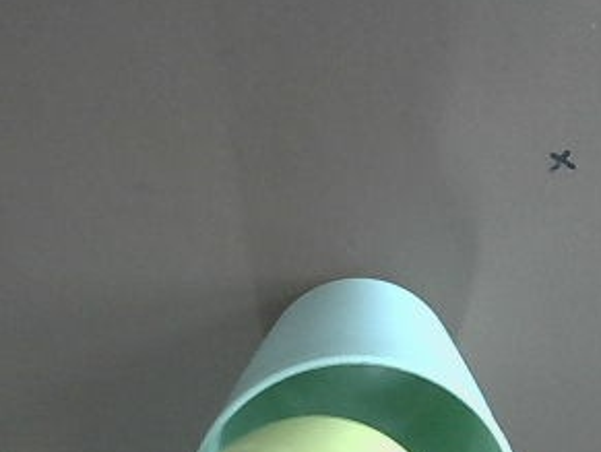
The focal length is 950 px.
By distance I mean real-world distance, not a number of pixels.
d(the spot at (98, 285), the spot at (471, 386)):
12.5 centimeters
the spot at (548, 374) depth value:
29.6 centimeters
the spot at (538, 221) distance from viewpoint:
28.3 centimeters
nearer to lens (the spot at (471, 386) / the spot at (246, 294)):
The spot at (471, 386)
the spot at (98, 285) z distance from camera:
29.7 centimeters
the spot at (1, 356) distance to camera:
30.5 centimeters
the spot at (263, 436) distance from viewpoint:
21.6 centimeters
Euclidean the spot at (263, 436)–the spot at (1, 356):
12.2 centimeters
